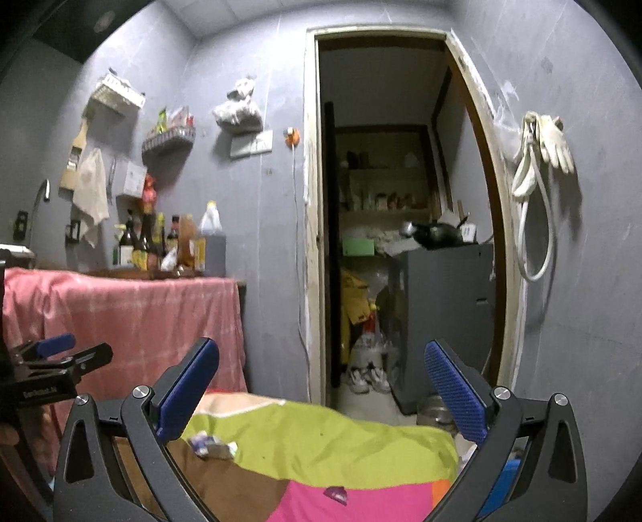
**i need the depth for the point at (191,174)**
The point at (191,174) sits 34.1 in from the camera.

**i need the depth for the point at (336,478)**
The point at (336,478) sits 8.5 in from the camera.

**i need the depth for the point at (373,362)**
The point at (373,362) sits 60.1 in from the camera.

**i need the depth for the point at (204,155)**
The point at (204,155) sits 33.8 in from the camera.

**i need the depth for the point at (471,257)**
The point at (471,257) sits 40.0 in from the camera.

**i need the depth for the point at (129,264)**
The point at (129,264) sits 26.0 in from the camera.

